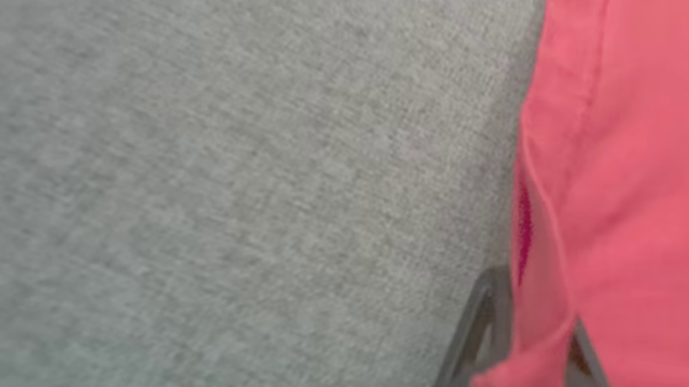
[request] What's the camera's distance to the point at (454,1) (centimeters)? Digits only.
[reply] 15.1
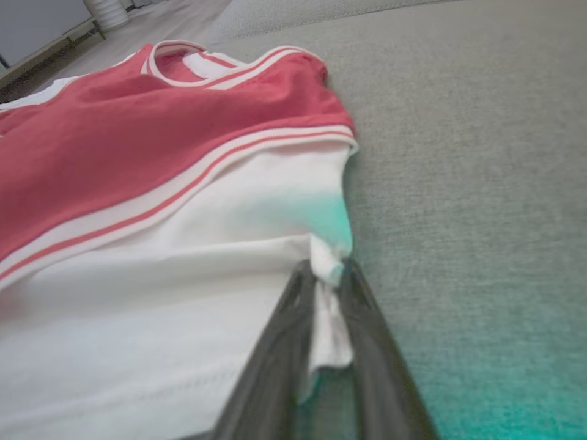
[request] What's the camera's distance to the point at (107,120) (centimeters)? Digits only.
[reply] 12.7
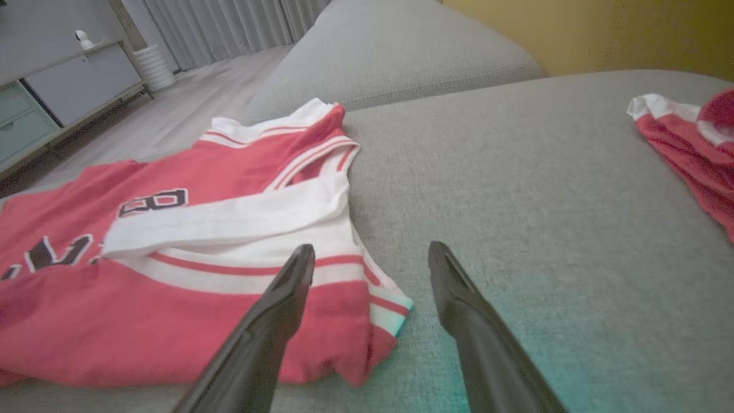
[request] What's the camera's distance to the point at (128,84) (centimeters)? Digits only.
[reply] 221.0
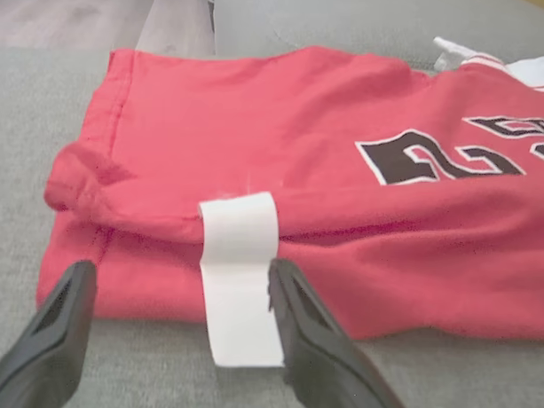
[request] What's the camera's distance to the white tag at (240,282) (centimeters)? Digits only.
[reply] 14.0
